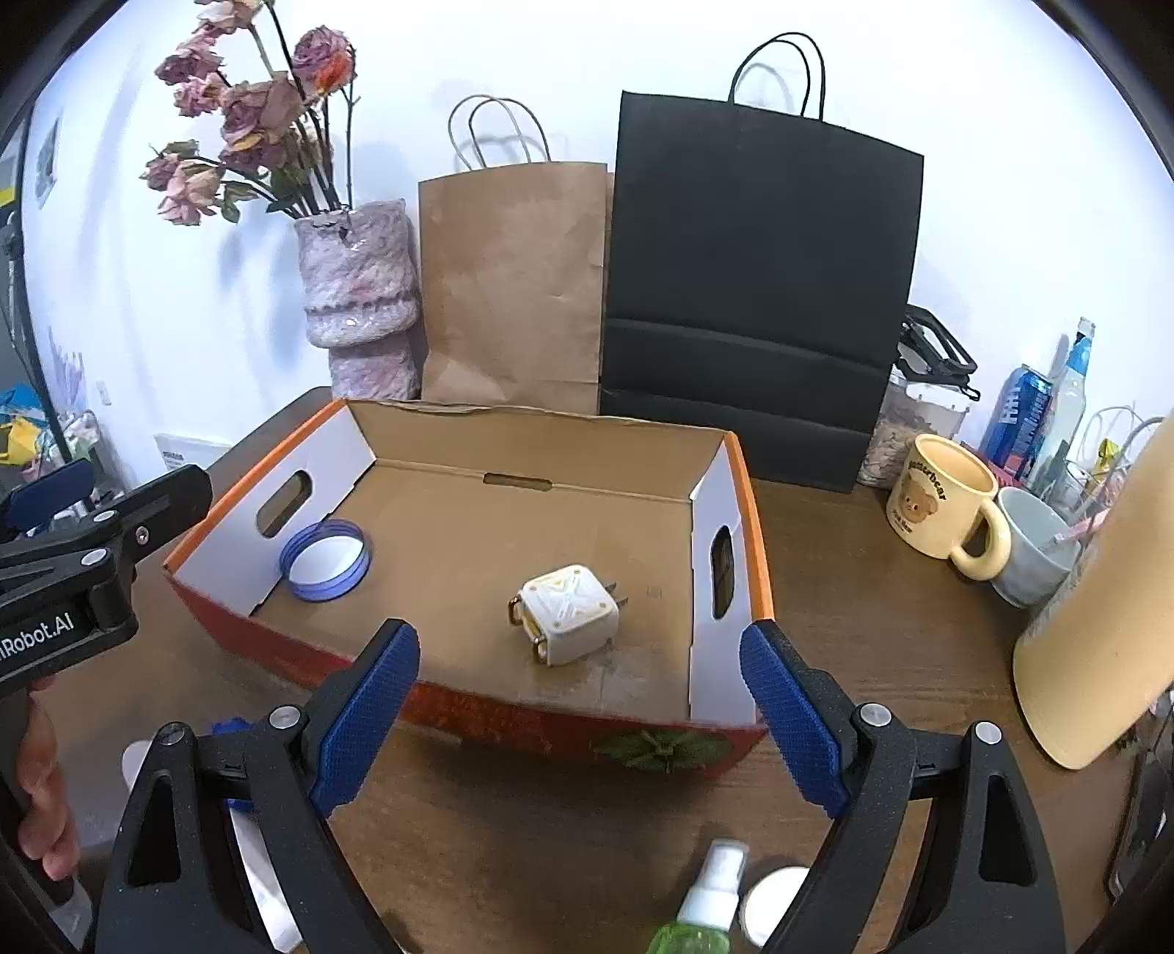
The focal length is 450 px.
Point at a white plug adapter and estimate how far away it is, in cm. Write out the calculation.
Position in the image: (565, 613)
Edge pixels: (542, 574), (591, 653)
Span in the image = √((591 − 542)² + (653 − 574)²) = 93 px
True span ≈ 5.0 cm
Depth = focal length × true span ÷ span in the image = 450 × 5.0 ÷ 93 = 24.2 cm
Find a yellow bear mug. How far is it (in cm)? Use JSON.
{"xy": [942, 503], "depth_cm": 27.9}
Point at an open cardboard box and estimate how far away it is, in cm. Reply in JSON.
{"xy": [456, 535], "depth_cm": 31.6}
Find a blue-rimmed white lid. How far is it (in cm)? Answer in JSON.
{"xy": [324, 559], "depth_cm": 28.4}
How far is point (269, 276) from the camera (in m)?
0.486
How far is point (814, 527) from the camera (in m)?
0.336
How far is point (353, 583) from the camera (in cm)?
26.8
